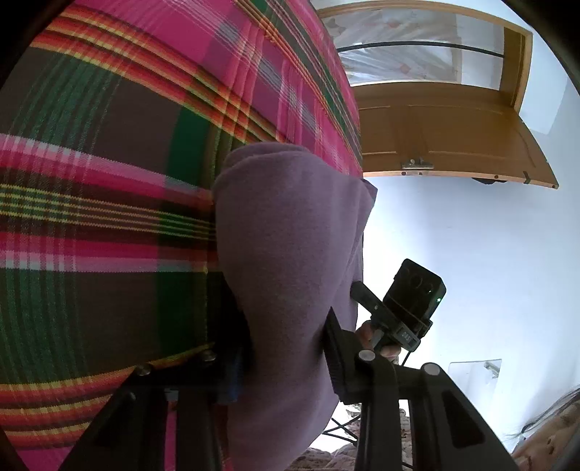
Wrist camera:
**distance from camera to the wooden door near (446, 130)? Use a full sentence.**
The wooden door near (446, 130) is at a depth of 0.939 metres.

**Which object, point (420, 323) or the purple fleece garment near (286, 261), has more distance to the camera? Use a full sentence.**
Seen from the camera, of point (420, 323) and the purple fleece garment near (286, 261) the further one is point (420, 323).

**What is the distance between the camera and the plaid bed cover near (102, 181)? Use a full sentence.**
From where the picture was taken, the plaid bed cover near (102, 181) is about 0.061 metres away.

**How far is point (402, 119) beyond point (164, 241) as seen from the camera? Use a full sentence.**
Relative to the camera, point (402, 119) is deeper than point (164, 241) by 1.040 metres.

